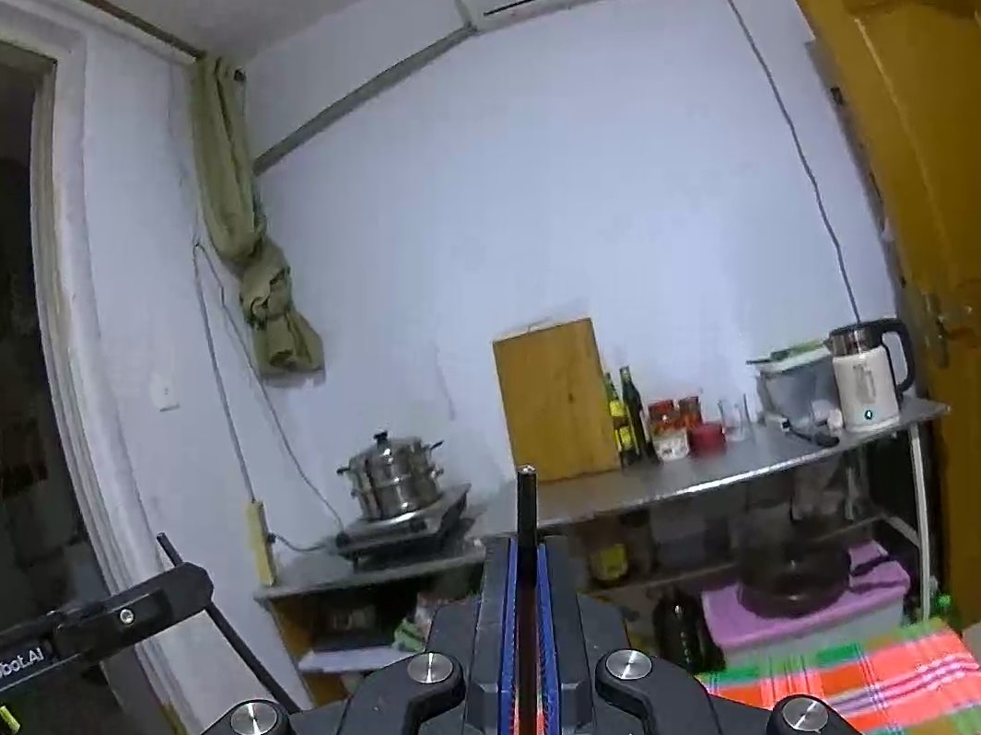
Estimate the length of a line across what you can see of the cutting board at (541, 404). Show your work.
Real size ~ 30.7 cm
Opposite edges: (504, 411), (605, 393)
Apparent size = sqrt((605 - 504)**2 + (411 - 393)**2) = 103 px
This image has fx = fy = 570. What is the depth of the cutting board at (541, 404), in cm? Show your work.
Depth = focal length * real size / apparent size = 570 * 30.7 / 103 = 169.9 cm
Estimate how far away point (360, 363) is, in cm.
178.3
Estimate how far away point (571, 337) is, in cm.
160.5
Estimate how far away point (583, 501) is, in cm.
134.1
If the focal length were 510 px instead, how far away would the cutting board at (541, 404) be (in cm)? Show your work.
Depth = focal length * real size / apparent size = 510 * 30.7 / 103 = 152.0 cm
